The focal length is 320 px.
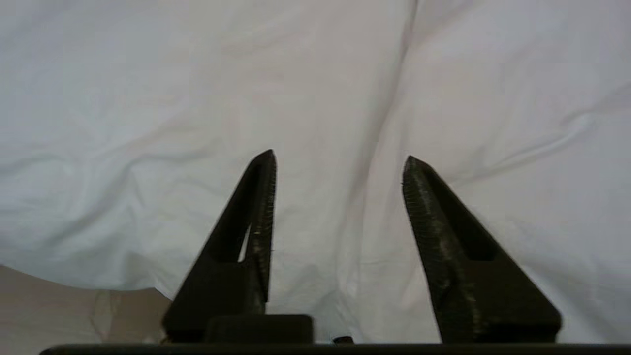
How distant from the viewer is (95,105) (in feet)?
1.461

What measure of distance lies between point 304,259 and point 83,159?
323 mm

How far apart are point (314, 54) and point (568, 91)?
0.950ft

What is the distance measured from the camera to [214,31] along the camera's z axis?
0.483 m

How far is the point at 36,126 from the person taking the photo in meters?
0.438

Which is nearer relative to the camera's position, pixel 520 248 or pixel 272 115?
pixel 520 248

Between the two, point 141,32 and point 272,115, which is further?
point 141,32

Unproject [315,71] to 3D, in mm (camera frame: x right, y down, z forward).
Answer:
(-2, -143, 421)

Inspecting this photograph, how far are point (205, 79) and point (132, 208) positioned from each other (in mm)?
197

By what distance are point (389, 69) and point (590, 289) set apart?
11.95 inches

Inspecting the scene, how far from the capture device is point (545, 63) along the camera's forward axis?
30.5cm

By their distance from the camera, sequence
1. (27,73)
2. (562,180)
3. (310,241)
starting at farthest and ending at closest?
(27,73), (310,241), (562,180)

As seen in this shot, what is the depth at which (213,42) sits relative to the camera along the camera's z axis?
0.474 m

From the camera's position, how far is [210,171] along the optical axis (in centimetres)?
39.0

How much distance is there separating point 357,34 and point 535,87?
235mm

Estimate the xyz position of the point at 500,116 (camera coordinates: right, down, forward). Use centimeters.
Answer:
(17.0, -5.8, 29.4)

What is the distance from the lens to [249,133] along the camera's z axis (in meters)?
0.399

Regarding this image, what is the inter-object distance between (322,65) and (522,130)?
25.0 cm

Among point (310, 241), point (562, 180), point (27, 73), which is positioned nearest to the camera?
point (562, 180)

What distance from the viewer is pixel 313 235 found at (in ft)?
1.183

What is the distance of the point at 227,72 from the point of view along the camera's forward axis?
44.6 centimetres

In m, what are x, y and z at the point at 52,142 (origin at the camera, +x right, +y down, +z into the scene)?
(-0.359, -0.049, 0.429)

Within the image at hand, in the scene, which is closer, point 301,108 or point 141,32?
point 301,108
